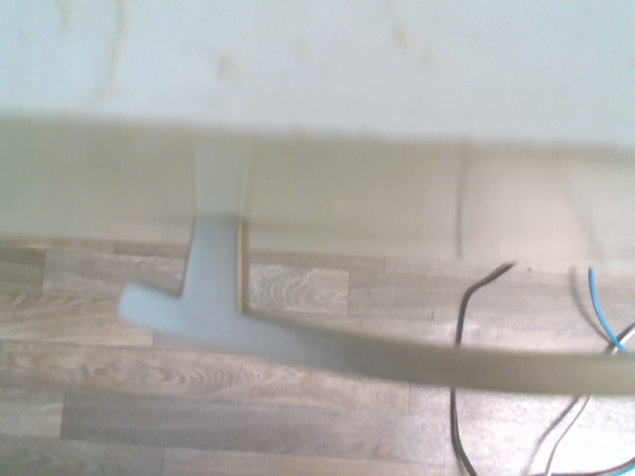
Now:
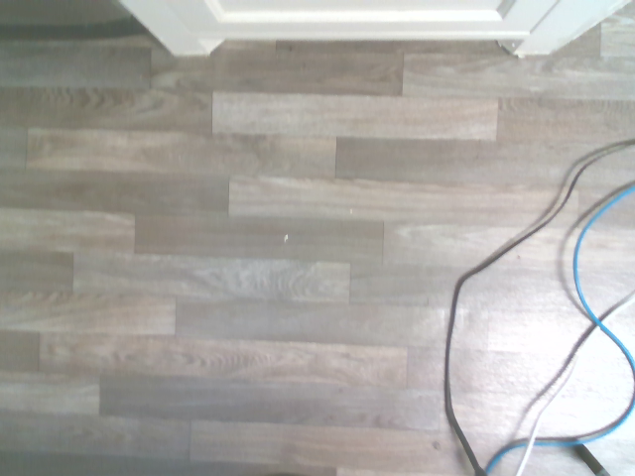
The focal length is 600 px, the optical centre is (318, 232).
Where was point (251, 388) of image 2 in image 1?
[235, 409]
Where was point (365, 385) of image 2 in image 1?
[363, 408]
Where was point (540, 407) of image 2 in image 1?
[555, 437]
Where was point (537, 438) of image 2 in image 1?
[553, 474]
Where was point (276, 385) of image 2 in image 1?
[263, 406]
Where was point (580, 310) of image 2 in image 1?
[596, 330]
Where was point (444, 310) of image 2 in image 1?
[451, 325]
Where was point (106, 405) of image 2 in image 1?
[68, 426]
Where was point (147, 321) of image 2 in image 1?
[122, 331]
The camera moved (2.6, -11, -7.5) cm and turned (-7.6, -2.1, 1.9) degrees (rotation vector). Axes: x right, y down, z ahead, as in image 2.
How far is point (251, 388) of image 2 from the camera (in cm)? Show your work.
Same point in image 1: (235, 409)
Lens distortion: small
Without the rotation = (235, 409) rotated by (7.6, 2.1, -1.9) degrees = (264, 327)
Shift in y = 327 - 388 = -61 px
Pixels from centre = 327 - 232 = 95 px
Depth = (focal length × move down - pixels from centre × move ahead) / shift = (600 × (-11) - 95 × (-7.5)) / (-61) = (-6600 - (-712.5)) / (-61) = -5887.5 / (-61) = 96.5 cm
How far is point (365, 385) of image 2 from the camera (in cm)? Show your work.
Same point in image 1: (363, 408)
Lens distortion: small
Without the rotation = (363, 408) rotated by (7.6, 2.1, -1.9) degrees = (388, 323)
Shift in y = 323 - 385 = -62 px
Pixels from centre = 323 - 232 = 91 px
Depth = (focal length × move down - pixels from centre × move ahead) / shift = (600 × (-11) - 91 × (-7.5)) / (-62) = (-6600 - (-682.5)) / (-62) = -5917.5 / (-62) = 95.4 cm
